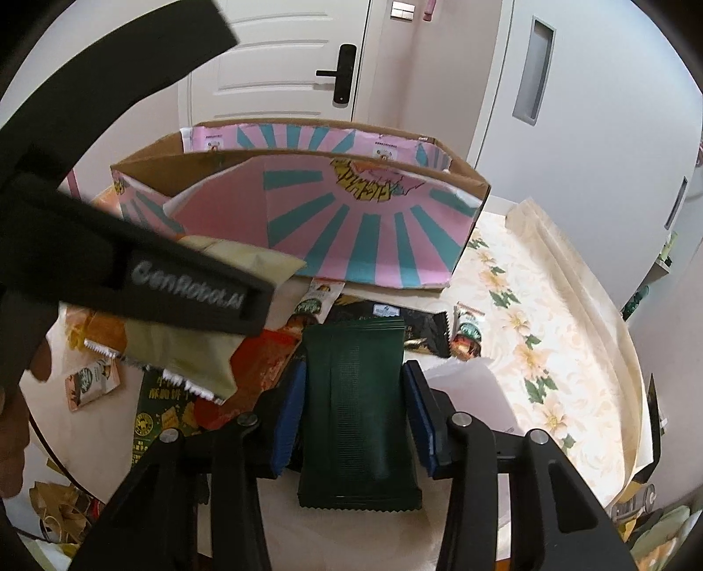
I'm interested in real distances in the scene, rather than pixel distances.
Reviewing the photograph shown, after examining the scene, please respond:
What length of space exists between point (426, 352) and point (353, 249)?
0.297 feet

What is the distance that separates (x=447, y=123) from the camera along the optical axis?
0.409 metres

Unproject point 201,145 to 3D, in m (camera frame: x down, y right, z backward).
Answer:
(-0.204, -0.198, -0.271)

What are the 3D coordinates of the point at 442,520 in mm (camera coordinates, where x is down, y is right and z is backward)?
(100, 41, -87)

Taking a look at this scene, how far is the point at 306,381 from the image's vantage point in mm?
114

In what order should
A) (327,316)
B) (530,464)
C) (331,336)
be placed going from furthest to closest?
(327,316) > (331,336) > (530,464)

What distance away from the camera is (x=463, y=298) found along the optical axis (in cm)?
22.3

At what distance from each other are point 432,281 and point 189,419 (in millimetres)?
192

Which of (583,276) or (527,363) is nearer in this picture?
(527,363)

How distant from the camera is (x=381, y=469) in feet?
0.288

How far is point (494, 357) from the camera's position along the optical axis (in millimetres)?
179

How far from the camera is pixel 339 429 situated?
10.0cm

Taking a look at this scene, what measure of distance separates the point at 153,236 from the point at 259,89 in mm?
1202

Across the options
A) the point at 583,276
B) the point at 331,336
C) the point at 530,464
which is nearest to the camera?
the point at 530,464

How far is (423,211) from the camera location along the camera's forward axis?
171mm

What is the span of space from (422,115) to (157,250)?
0.755 meters

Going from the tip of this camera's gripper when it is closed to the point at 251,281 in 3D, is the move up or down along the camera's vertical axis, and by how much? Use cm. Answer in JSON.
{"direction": "up", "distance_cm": 4.2}

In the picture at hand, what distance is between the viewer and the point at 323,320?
174 mm

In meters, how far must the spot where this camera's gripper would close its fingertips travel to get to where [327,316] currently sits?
0.058

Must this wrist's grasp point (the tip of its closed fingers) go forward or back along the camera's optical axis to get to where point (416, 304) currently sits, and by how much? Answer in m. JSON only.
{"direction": "forward", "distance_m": 0.080}

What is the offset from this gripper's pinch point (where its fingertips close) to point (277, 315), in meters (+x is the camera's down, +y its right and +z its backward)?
(-0.026, -0.053, -0.054)

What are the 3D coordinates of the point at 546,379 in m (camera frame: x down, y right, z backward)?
(0.063, 0.155, -0.167)

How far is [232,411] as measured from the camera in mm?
117

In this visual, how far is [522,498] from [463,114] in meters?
0.480

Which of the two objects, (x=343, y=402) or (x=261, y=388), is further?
(x=261, y=388)

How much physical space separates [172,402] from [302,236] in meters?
0.141

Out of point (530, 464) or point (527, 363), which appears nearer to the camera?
point (530, 464)
